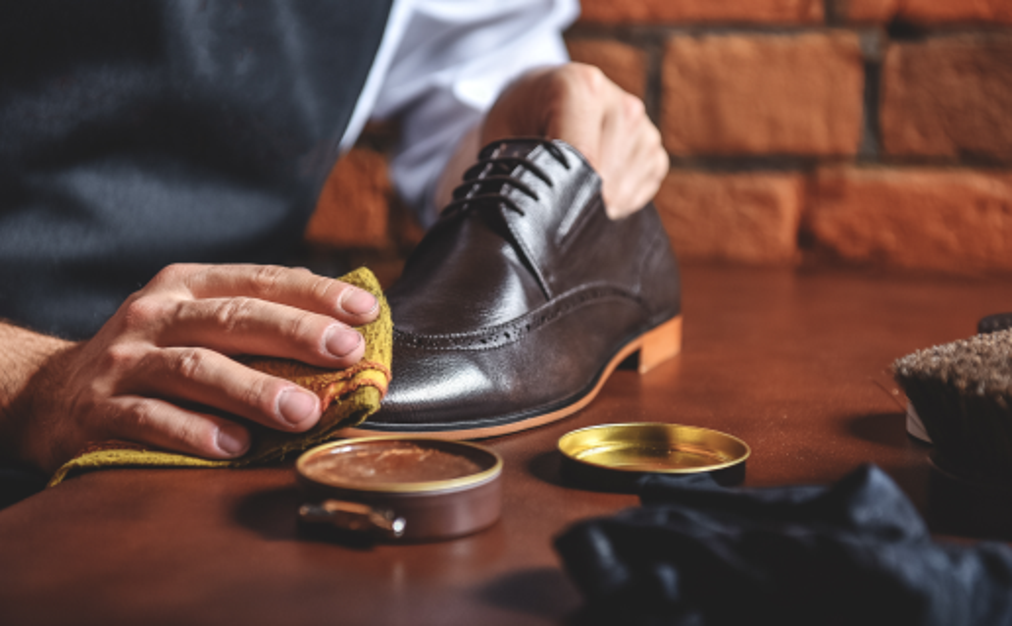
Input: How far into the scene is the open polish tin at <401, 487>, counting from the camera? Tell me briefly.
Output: Roughly 50.0 cm.
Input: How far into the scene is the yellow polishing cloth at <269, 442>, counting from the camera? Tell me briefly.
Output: Roughly 59.3 cm.
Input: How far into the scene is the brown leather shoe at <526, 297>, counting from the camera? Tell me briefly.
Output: Roughly 69.4 cm.
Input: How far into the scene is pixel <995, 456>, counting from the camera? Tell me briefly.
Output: Roughly 52.0 cm.
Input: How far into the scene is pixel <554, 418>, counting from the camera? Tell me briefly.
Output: Roughly 67.9 cm.
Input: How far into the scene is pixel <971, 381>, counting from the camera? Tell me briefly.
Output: Roughly 51.5 cm.
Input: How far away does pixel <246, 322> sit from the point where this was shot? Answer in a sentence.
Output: It's 60.1 cm away.
